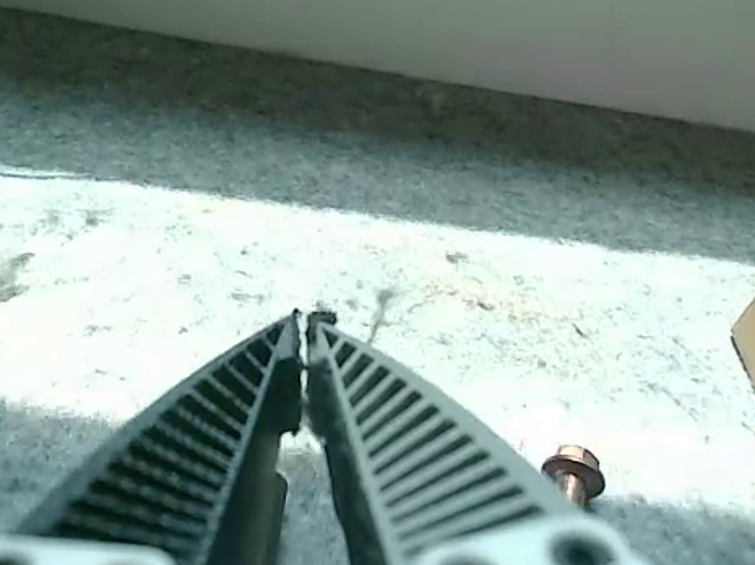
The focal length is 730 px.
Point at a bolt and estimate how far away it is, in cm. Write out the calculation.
Pixel: (573, 468)
Endpoints: (557, 451), (598, 495)
Apparent size = sqrt((598 - 557)**2 + (495 - 451)**2) = 60 px
Actual size ~ 1.9 cm
Distance = focal length * actual size / apparent size = 730 * 1.9 / 60 = 23.1 cm
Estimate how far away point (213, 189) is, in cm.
33.8
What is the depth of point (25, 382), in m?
0.240
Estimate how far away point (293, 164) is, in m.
0.367
